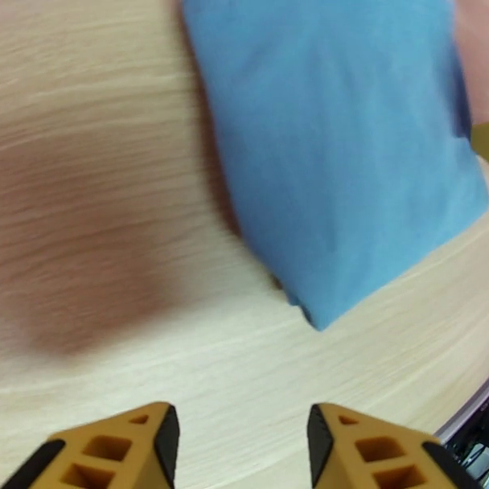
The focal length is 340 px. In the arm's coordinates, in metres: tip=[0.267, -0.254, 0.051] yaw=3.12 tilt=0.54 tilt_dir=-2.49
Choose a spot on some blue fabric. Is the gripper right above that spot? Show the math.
Blue fabric: pixel (338, 97)
Going straight down, the gripper lands at: (196, 357)
Gap right in the picture ≈ 0.053 m
Gap up in the picture ≈ 0.103 m
Picture right, in the arm's axes = (cos(yaw), sin(yaw)) = (cos(3.12), sin(3.12)) = (-1.000, 0.022)
Picture up, in the arm's axes = (-sin(yaw), cos(yaw)) = (-0.022, -1.000)
Move = gap right × picture right + gap up × picture up = 0.053 × (-1.000, 0.022) + 0.103 × (-0.022, -1.000) = (-0.055, -0.102) m
Goal = tip + move = (0.267, -0.254) + (-0.055, -0.102) = (0.212, -0.356) m
Length of the move = √((-0.055)² + (-0.102)²) = 0.116 m
Lined up (within 0.02 m)? 0.116 ≥ 0.02, so no
